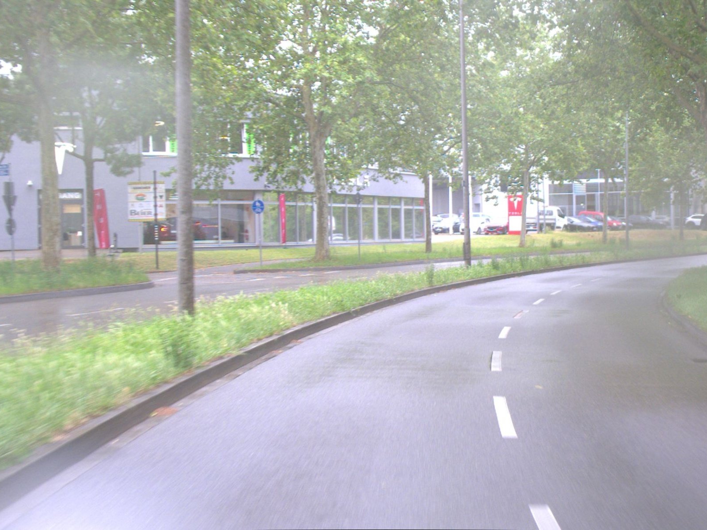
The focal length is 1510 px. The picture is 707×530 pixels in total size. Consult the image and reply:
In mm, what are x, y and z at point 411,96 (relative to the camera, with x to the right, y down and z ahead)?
(2774, -8050, 72655)

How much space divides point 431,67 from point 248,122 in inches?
344

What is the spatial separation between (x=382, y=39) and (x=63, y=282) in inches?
1461

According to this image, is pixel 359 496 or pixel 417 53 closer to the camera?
pixel 359 496

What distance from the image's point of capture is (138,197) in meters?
76.2

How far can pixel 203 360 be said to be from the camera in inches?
600

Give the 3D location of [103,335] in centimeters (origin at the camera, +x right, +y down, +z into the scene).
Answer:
(-289, 81, 1755)

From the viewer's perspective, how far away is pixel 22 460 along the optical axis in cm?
910

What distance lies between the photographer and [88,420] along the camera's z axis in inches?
430

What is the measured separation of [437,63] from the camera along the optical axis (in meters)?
63.9

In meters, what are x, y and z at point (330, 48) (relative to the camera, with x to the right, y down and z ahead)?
(-1.00, -9.43, 66.45)

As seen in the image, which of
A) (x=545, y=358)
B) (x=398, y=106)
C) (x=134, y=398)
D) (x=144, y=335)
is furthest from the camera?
(x=398, y=106)

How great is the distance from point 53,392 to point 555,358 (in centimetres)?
983

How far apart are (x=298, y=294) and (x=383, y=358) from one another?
7630mm

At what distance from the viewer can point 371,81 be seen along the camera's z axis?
59014 mm

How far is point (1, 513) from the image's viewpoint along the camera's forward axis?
27.2 feet

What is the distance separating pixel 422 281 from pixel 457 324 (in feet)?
43.9

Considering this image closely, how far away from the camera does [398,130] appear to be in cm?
6903

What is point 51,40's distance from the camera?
40862 millimetres

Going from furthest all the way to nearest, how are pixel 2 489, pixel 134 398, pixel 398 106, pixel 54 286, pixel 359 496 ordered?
1. pixel 398 106
2. pixel 54 286
3. pixel 134 398
4. pixel 359 496
5. pixel 2 489

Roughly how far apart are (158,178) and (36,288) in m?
41.9

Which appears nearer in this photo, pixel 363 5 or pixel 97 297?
pixel 97 297

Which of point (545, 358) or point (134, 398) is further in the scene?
point (545, 358)
